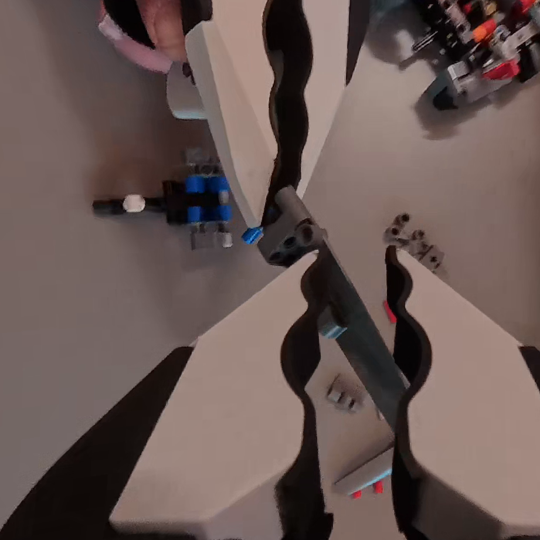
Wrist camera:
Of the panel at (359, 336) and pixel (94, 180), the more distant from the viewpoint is pixel (94, 180).
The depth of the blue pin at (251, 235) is eighteen centimetres.
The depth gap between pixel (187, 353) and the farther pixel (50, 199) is twenty centimetres.
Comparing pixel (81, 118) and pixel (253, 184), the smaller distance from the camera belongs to pixel (253, 184).
